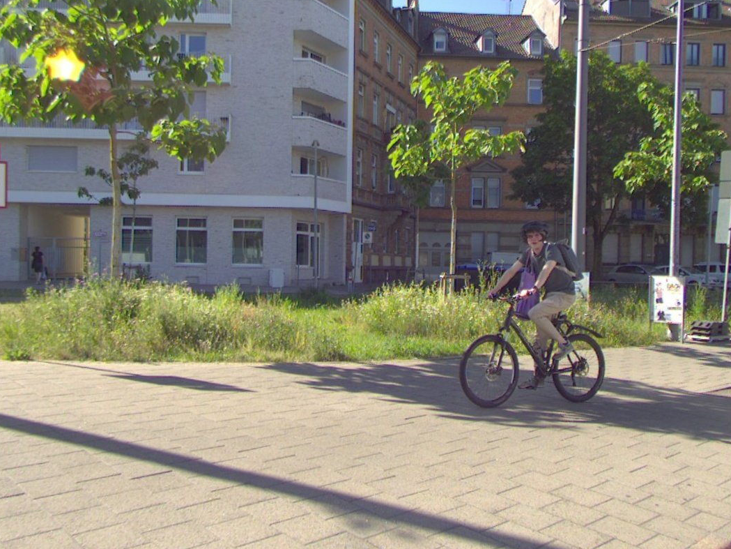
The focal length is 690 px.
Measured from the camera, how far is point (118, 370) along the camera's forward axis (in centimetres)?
758

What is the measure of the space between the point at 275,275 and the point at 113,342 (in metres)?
24.3

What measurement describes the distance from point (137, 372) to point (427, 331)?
19.4ft

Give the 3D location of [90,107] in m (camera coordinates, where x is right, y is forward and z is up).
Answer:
(-3.87, 9.48, 2.25)

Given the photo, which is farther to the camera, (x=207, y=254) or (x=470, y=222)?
(x=470, y=222)

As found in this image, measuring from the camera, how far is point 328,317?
1509 centimetres

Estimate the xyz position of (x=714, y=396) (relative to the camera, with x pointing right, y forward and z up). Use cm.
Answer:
(390, 805, -132)

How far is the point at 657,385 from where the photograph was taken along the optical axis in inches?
340

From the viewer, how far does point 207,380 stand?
7.33 meters

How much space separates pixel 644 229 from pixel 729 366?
145ft

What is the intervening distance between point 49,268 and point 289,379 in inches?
1216

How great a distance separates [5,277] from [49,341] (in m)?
28.1

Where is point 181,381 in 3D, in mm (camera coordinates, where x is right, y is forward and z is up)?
(-1963, 7250, -1090)

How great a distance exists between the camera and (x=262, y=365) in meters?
8.36

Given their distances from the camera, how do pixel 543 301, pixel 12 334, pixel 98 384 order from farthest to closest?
pixel 12 334 → pixel 543 301 → pixel 98 384

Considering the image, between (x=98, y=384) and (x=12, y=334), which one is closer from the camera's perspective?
(x=98, y=384)

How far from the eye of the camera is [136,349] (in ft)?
28.7

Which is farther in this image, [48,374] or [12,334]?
[12,334]

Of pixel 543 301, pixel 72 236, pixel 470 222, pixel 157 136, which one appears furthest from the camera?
pixel 470 222

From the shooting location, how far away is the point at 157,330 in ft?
31.4

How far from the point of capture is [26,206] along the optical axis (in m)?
34.0

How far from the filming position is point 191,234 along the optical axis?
38313 mm

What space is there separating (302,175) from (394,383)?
88.8 ft
